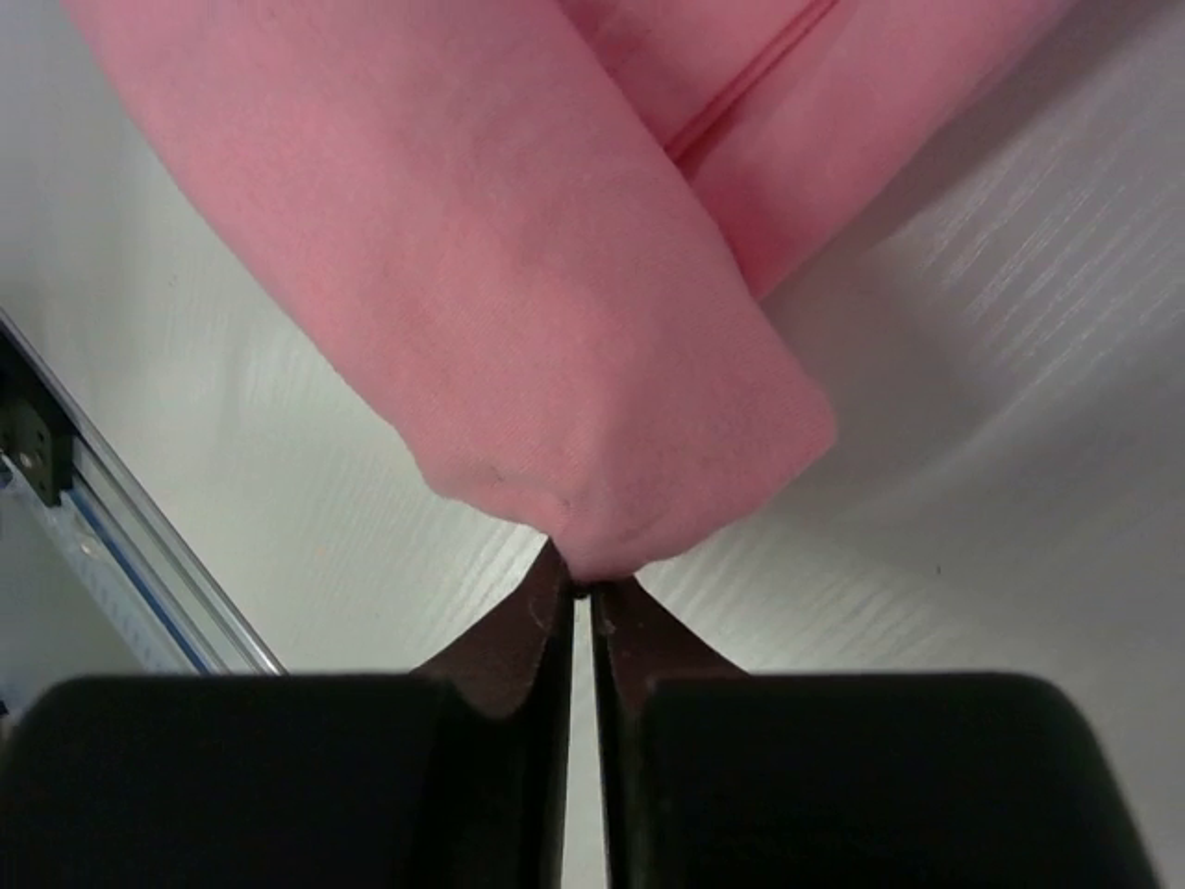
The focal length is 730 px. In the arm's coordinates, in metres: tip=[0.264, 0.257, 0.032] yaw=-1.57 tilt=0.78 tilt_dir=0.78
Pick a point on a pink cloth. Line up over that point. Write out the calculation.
Pink cloth: pixel (521, 208)
Going straight down, the gripper lands at: (641, 506)
Gap right in the image: about 0.003 m
Gap up in the image: about 0.067 m
Image right, in the arm's axes = (cos(yaw), sin(yaw)) = (cos(-1.57), sin(-1.57)) = (0.001, -1.000)
Image up, in the arm's axes = (-sin(yaw), cos(yaw)) = (1.000, 0.001)
Move = gap right * image right + gap up * image up = 0.003 * (0.001, -1.000) + 0.067 * (1.000, 0.001) = (0.067, -0.003) m
Goal = tip + move = (0.264, 0.257) + (0.067, -0.003) = (0.331, 0.254) m
Distance to move = sqrt(0.067^2 + (-0.003)^2) = 0.067 m
Lined up before the move (within 0.02 m)? 0.067 >= 0.02, so no
